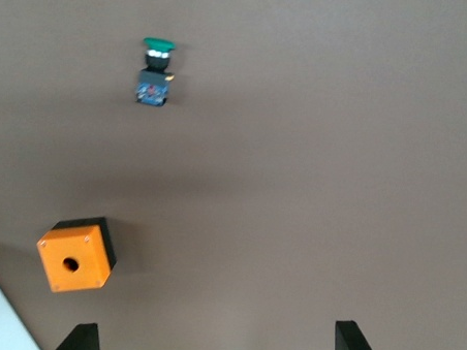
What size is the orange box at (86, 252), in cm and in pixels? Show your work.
Physical span ≈ 9.2 cm
Edge pixels: (42, 258), (112, 250)
Span in the image = sqrt((112 - 42)^2 + (258 - 250)^2) = 70 px
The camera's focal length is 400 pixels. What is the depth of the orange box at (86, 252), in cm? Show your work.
Distance = focal length * physical span / span in the image = 400 * 9.2 / 70 = 52.6 cm
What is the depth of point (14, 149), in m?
0.542
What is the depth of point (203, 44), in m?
0.499
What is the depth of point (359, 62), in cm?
50.5
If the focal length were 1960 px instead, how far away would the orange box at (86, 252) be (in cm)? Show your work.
Distance = focal length * physical span / span in the image = 1960 * 9.2 / 70 = 257.6 cm
